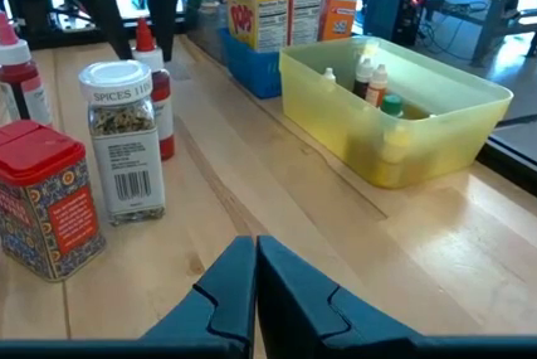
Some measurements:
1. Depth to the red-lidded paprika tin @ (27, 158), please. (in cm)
around 22.3 cm
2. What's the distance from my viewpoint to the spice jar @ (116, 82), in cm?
around 24.1 cm
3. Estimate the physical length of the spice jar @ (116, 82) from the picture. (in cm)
around 11.1 cm
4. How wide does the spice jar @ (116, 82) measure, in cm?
around 4.1 cm
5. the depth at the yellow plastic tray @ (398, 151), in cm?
around 31.3 cm
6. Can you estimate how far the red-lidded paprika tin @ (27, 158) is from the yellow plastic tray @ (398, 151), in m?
around 0.257 m
